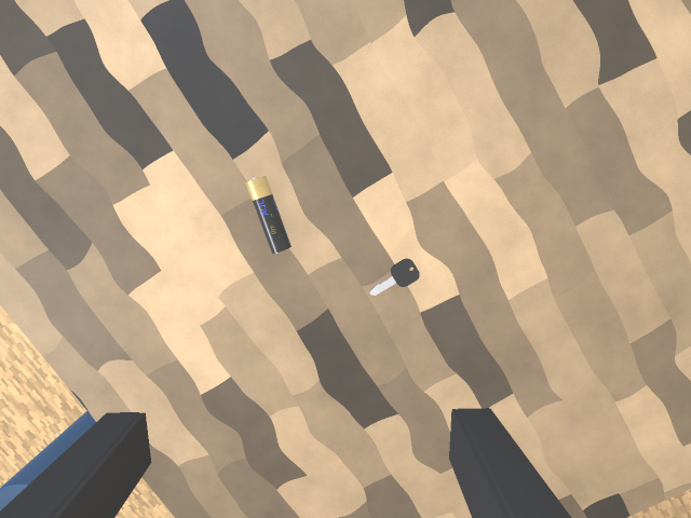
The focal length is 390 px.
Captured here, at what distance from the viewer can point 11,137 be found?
33.9 cm

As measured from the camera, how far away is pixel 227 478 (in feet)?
1.34

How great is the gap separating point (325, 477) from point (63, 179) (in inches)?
14.94

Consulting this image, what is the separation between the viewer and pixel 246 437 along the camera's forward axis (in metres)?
0.40

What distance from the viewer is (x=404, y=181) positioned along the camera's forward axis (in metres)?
0.34

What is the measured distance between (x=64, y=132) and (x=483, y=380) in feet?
1.45

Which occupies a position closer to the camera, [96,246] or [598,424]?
[96,246]

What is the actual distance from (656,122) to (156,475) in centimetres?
57.7

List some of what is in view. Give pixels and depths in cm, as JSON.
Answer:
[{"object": "battery", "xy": [268, 214], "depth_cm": 33.1}, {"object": "key", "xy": [398, 276], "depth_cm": 35.6}]

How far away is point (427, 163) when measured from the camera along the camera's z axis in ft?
1.11

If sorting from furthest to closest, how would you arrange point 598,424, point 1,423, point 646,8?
point 1,423
point 598,424
point 646,8

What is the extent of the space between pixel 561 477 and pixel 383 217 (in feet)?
1.07

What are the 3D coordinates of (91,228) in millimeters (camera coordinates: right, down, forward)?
(-231, -28, 354)

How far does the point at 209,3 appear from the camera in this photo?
315 millimetres

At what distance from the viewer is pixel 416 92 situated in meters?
0.33

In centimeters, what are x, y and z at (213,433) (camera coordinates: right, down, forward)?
(-13.4, 17.7, 39.6)

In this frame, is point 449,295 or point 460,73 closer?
point 460,73

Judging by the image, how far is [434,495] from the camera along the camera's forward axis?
0.41 meters
